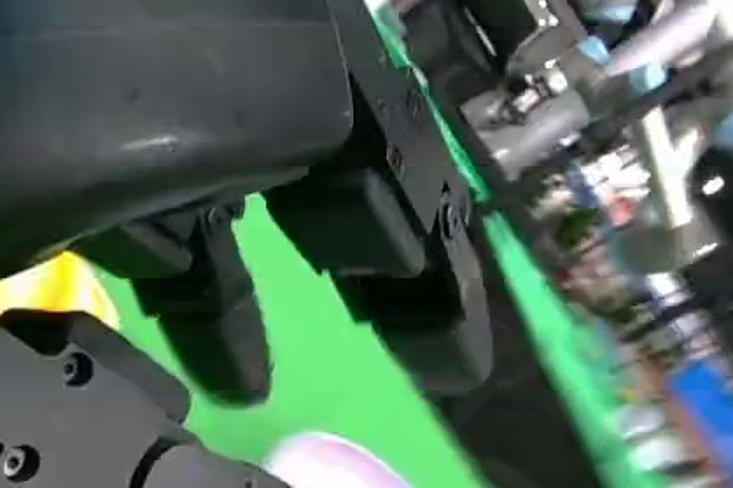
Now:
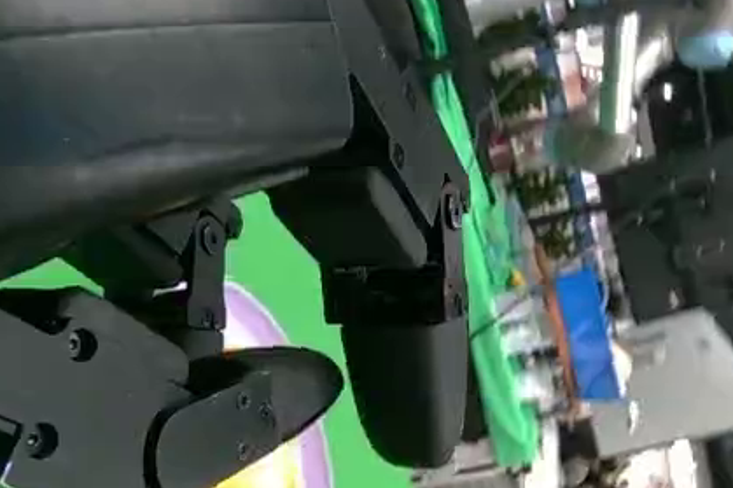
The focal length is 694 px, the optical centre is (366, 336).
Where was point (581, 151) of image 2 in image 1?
[648, 255]
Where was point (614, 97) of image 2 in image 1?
[663, 196]
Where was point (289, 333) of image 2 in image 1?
[407, 487]
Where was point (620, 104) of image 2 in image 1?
[671, 201]
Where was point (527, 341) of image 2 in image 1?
[661, 455]
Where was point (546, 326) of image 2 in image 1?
[677, 436]
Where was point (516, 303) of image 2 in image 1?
[636, 416]
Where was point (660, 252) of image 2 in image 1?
out of view
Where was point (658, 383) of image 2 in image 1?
out of view
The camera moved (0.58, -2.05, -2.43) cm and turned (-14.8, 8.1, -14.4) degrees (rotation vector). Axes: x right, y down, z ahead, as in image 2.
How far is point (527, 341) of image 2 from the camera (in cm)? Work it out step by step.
Same point in image 1: (661, 455)
Lens distortion: small
Without the rotation = (661, 455) rotated by (14.8, -8.1, 14.4) degrees = (533, 328)
Parallax in y = 328 - 341 = -13 px
Pixels from centre = 328 - 336 = -8 px
Depth = (focal length * move down - pixels from centre * move ahead) / parallax = (694 * (-2.05) - (-8) * (-2.43)) / (-13) = (-1422.7 - 19.44) / (-13) = -1442.14 / (-13) = 110.9 cm
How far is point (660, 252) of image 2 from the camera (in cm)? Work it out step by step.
Same point in image 1: out of view, so can't triangulate
Depth: about 231.0 cm
